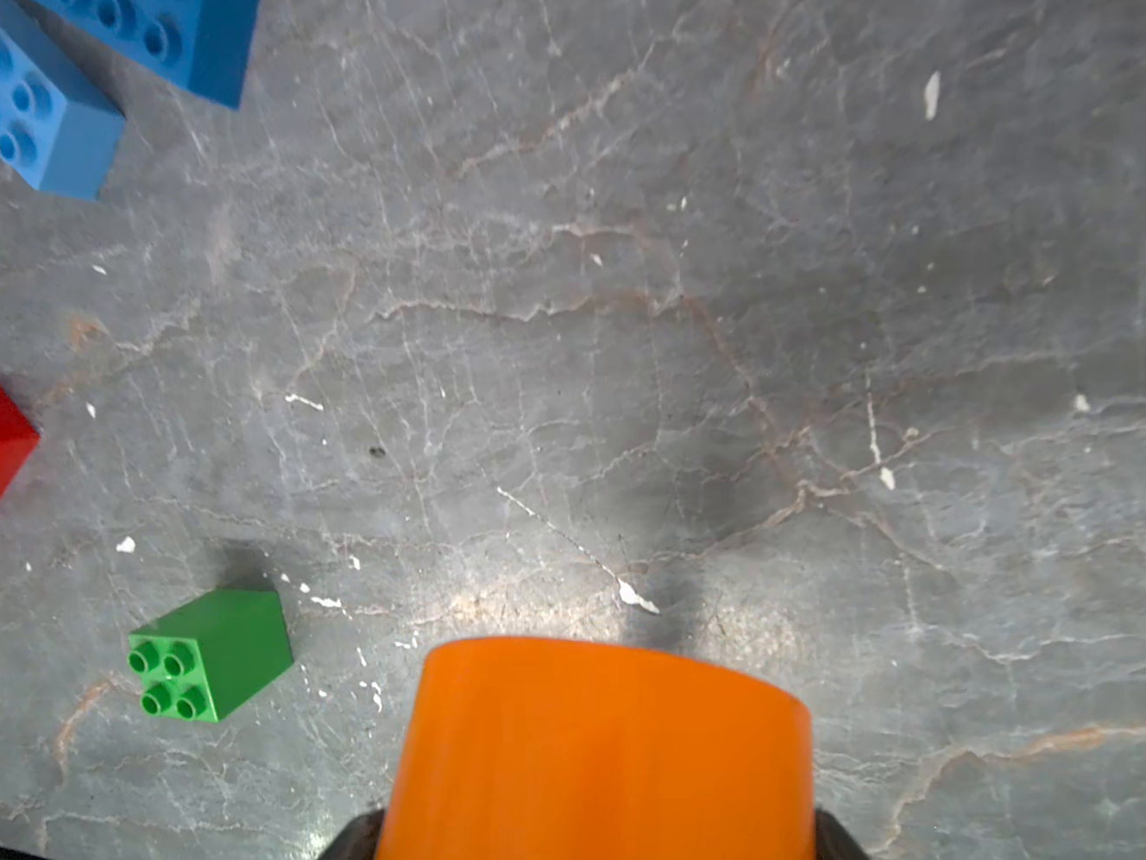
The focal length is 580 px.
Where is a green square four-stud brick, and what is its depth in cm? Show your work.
Pixel: (209, 654)
Opposite edges: (186, 604), (237, 706)
Apparent size = sqrt((237 - 186)^2 + (706 - 604)^2) = 114 px
True size: about 4.2 cm
Depth = focal length * true size / apparent size = 580 * 4.2 / 114 = 21.4 cm
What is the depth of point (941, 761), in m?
0.188
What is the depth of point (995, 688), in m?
0.177
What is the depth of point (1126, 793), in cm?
17.6
